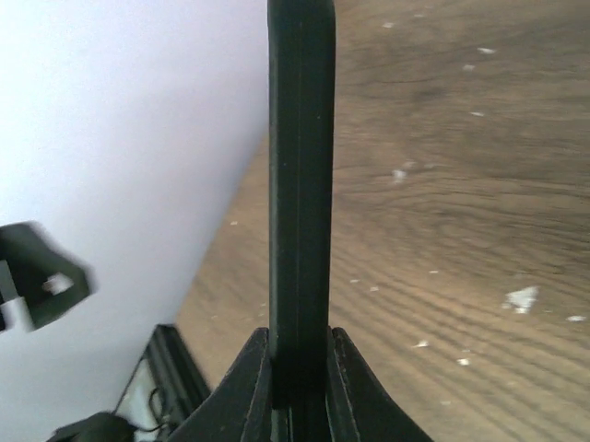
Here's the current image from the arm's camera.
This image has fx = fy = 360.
Check which of pixel column 572, row 130 and pixel column 417, row 118 is farther from the camera. -> pixel column 417, row 118
How far is pixel column 383, row 46 from where the picture was taken? -> 46.6 cm
Distance of pixel column 315, row 305 from the lens? -> 7.0 cm
